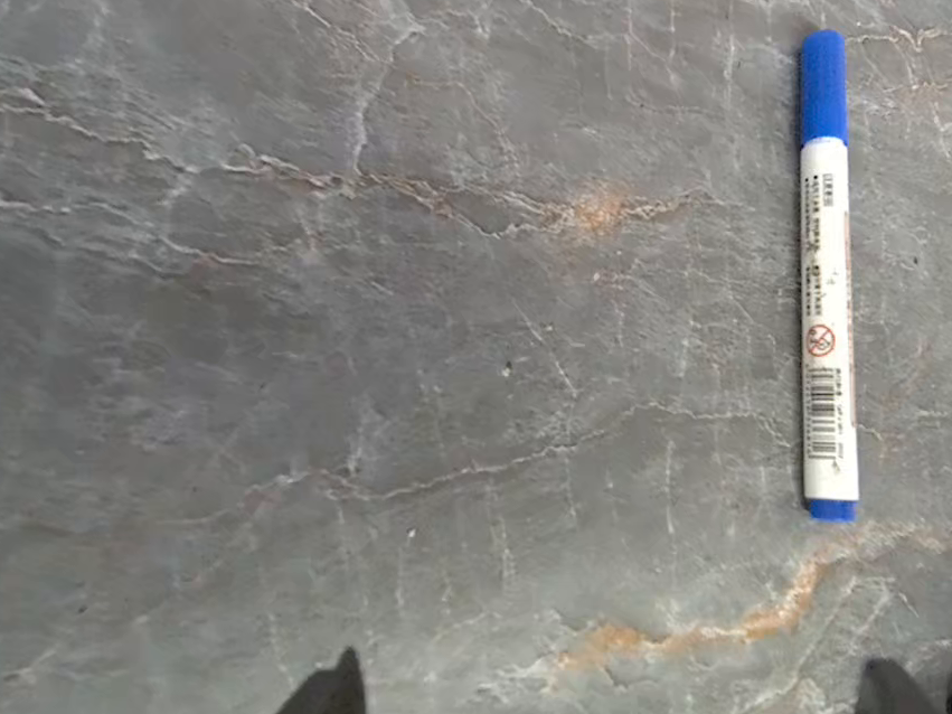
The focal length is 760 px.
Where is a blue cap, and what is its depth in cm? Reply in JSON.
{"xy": [826, 45], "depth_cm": 23.4}
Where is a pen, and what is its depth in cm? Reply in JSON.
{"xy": [826, 185], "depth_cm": 22.2}
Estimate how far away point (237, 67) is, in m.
0.163
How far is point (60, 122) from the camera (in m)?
0.146
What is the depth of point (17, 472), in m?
0.135
